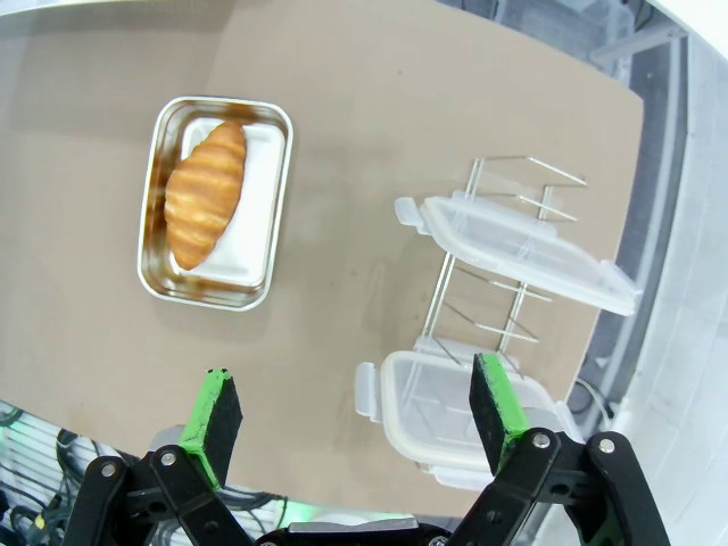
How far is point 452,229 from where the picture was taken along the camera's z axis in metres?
0.280

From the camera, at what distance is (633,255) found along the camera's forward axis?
4.591 feet

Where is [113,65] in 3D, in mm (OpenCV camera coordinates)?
(-292, -246, 363)

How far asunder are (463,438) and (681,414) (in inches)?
53.64

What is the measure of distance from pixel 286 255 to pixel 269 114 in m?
0.143

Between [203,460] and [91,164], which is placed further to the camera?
[91,164]

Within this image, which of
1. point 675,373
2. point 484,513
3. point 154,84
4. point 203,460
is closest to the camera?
point 484,513

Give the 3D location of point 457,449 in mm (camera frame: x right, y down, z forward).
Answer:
(71, 136, 308)

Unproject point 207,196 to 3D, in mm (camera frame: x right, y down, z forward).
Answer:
(-139, -73, 334)

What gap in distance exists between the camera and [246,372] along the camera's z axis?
42.4 cm

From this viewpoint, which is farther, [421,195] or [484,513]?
[421,195]

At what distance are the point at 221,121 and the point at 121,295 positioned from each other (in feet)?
0.713

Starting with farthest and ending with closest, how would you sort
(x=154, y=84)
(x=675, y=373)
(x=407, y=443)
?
(x=675, y=373)
(x=154, y=84)
(x=407, y=443)

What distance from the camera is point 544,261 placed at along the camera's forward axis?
0.977 ft

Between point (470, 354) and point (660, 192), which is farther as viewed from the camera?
point (660, 192)

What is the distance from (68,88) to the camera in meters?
0.360

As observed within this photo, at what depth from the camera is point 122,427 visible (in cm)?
42.1

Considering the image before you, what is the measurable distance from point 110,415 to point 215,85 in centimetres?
40.1

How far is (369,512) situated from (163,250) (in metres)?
0.390

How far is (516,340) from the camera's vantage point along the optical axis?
451mm

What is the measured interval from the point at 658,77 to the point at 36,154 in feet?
6.611

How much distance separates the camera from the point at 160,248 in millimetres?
382

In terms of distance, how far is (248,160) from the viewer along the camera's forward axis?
39.0cm
